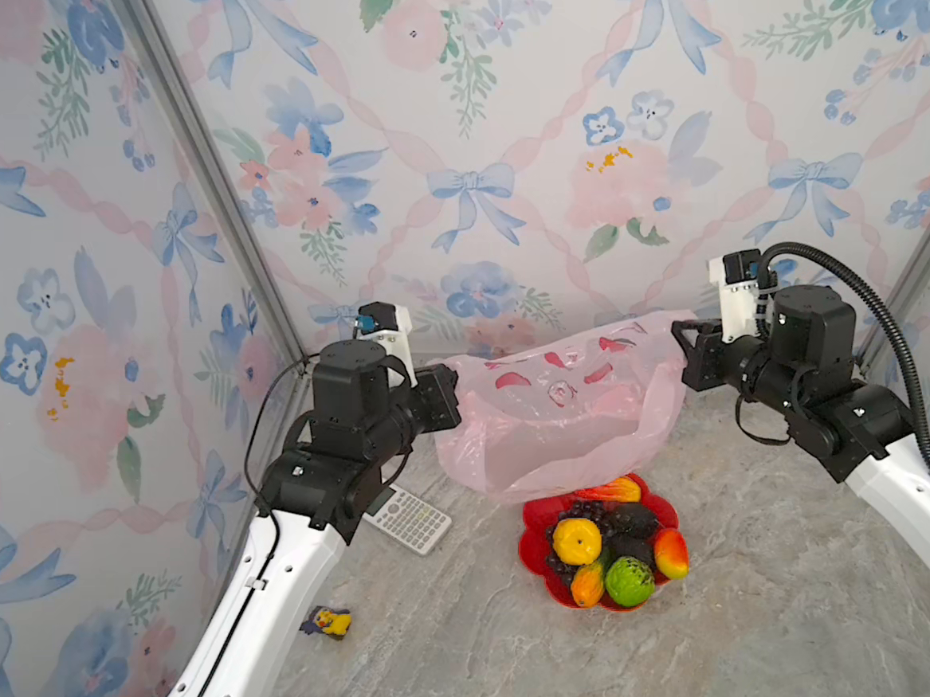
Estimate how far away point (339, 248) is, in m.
1.089
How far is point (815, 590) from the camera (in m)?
0.928
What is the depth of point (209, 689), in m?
0.403
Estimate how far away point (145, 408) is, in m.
0.800
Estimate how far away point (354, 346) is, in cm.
54.3
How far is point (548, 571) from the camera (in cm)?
90.8
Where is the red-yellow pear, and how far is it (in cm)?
(671, 550), 88.0 cm
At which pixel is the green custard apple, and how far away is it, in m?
(628, 581), 0.830 m
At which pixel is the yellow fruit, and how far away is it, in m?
(577, 541), 0.866 m
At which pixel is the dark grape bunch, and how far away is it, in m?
(597, 511), 0.973 m
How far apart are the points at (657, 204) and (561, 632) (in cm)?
72.3
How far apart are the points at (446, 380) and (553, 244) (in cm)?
54.6
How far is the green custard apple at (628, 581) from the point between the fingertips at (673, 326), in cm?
35.6
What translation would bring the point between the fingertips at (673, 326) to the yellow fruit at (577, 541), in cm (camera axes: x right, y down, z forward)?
-11.2, 29.1, 13.5
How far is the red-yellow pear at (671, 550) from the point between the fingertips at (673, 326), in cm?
34.3
